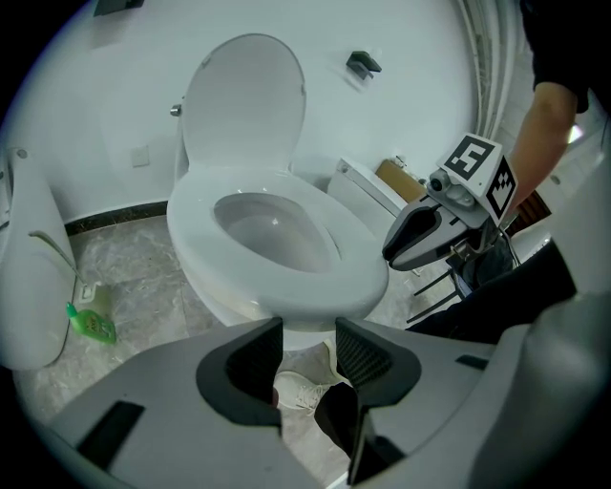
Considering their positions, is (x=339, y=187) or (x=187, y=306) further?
(x=339, y=187)

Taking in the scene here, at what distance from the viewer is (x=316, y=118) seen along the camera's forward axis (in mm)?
672

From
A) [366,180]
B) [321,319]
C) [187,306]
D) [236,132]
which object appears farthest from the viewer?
[366,180]

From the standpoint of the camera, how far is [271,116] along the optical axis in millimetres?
337

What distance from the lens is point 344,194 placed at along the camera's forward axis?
86.5 centimetres

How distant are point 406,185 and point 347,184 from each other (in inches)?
28.92

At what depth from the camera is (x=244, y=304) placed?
0.336 feet

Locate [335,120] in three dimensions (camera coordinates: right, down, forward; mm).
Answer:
(172, -776, 724)

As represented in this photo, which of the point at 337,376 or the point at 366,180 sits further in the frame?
the point at 366,180

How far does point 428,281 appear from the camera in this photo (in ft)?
4.185

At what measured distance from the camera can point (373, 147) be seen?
102.8 cm

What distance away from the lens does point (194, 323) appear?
411 mm

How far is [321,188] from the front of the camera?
1150mm

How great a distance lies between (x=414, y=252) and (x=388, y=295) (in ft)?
3.078

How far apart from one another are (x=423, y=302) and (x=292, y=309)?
145.6 centimetres

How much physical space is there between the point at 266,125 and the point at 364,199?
2.036 feet

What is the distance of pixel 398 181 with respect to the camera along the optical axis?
3.816 feet

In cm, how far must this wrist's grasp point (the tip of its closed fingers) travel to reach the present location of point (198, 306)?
57.5

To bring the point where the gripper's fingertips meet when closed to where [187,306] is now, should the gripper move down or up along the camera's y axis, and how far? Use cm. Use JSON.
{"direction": "down", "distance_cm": 17.5}

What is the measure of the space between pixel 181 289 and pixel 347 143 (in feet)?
4.236

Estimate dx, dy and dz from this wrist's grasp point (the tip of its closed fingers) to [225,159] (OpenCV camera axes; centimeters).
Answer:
(-24.1, -30.1, 23.3)

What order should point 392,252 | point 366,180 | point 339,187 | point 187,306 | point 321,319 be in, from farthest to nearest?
point 339,187 → point 366,180 → point 187,306 → point 392,252 → point 321,319

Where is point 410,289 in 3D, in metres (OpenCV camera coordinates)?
(0.885, 0.377, 1.063)

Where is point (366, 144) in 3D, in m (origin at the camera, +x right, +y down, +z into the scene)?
(0.467, -0.813, 0.977)

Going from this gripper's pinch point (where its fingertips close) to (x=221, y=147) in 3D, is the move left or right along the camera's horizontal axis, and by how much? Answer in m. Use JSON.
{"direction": "left", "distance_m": 0.246}

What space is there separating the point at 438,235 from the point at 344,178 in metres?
0.799

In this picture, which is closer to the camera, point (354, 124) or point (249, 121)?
point (249, 121)
